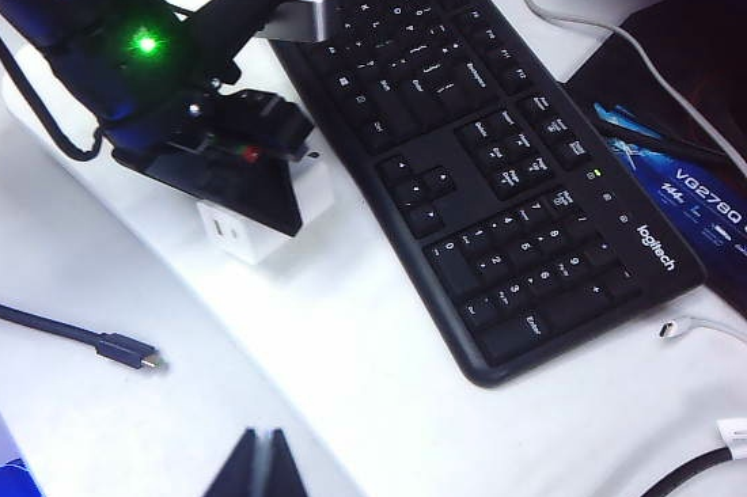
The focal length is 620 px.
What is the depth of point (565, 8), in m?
0.492
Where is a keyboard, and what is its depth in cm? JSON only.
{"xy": [531, 243], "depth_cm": 36.0}
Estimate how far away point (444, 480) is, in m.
0.320
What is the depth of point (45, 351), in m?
0.377
